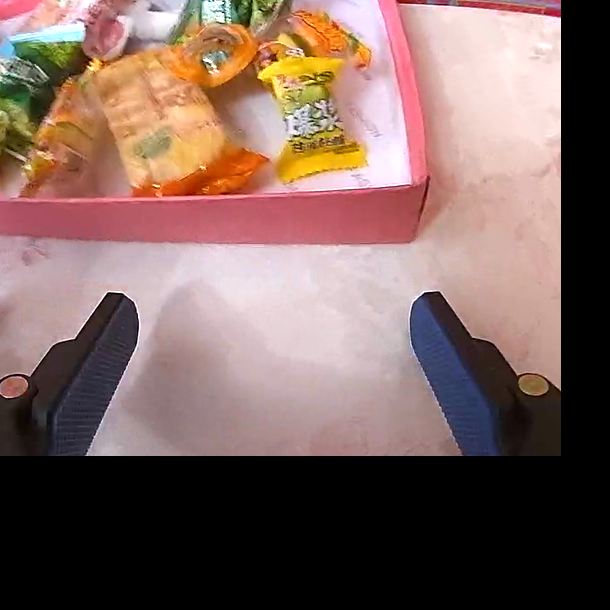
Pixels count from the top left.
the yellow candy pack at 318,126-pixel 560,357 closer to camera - Pixel 560,357
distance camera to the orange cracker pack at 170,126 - 15cm
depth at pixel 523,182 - 15cm
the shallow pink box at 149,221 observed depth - 13cm
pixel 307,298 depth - 13cm
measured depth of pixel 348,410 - 11cm
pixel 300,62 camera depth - 15cm
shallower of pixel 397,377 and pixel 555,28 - Pixel 397,377
